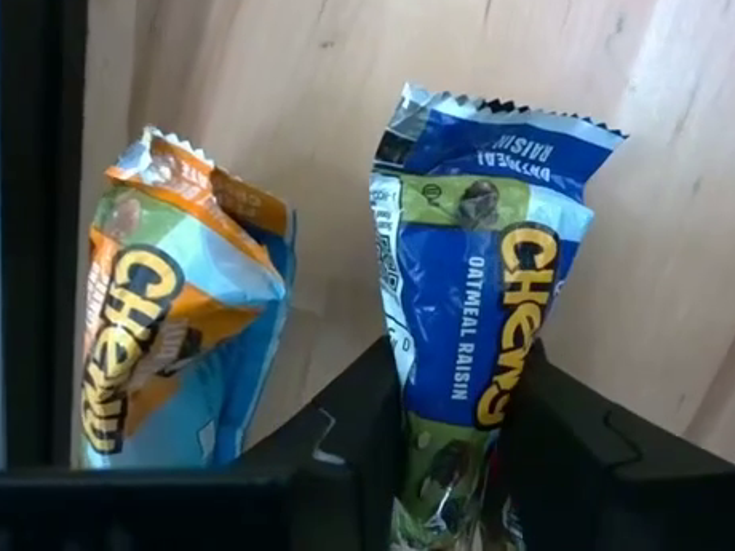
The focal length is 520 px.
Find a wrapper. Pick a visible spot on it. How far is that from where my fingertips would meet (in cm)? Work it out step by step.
Where the fingertips would meet: at (447, 358), depth ≈ 11.0 cm
Wrapper: at (190, 230), depth ≈ 6.9 cm
Ahead = object depth - fingertip depth = 6.9 - 11.0 = -4.1 cm
Right of the fingertips ≈ -3.8 cm
Down from the fingertips ≈ -2.4 cm
Total distance = sqrt(ahead^2 + right^2 + down^2) = sqrt((-4.1)^2 + (-3.8)^2 + (-2.4)^2) = 6.1 cm
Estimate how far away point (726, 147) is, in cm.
9.0
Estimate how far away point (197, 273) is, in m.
0.068
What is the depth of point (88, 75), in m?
0.094
